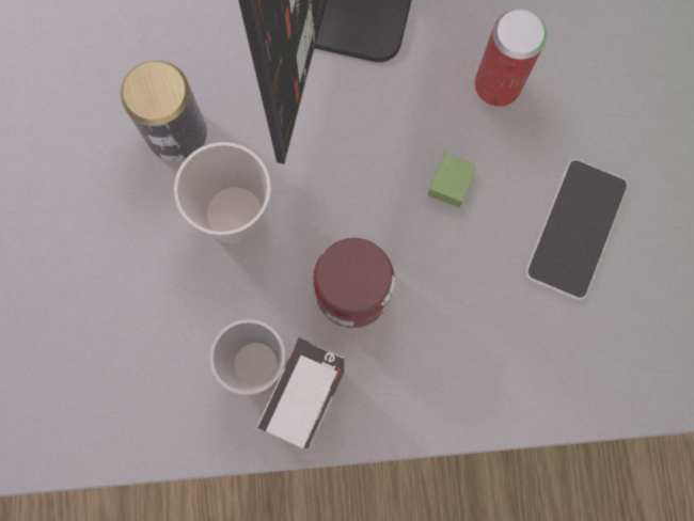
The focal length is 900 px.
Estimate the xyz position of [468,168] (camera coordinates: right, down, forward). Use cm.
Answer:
(12.8, -9.8, 95.3)

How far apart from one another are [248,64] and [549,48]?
337 millimetres

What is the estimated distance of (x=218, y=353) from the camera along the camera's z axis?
87.3 cm

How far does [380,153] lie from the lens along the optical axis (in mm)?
983

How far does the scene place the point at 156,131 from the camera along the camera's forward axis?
88.3 centimetres

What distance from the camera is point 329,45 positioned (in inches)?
39.25

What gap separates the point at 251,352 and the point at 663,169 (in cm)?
48.9

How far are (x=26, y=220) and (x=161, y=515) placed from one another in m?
0.81

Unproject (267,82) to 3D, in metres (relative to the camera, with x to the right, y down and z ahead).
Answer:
(-0.060, -0.135, 0.686)

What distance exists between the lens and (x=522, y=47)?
34.04 inches

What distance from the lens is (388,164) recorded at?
0.98 m

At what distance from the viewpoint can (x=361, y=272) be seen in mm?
860

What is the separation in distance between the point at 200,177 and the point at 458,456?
0.91m

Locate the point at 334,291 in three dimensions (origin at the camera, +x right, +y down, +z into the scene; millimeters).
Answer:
(-12, 30, 856)

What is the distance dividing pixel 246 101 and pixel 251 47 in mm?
368

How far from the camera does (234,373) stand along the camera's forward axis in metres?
0.92

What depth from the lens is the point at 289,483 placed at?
5.312ft

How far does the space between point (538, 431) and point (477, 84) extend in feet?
1.23
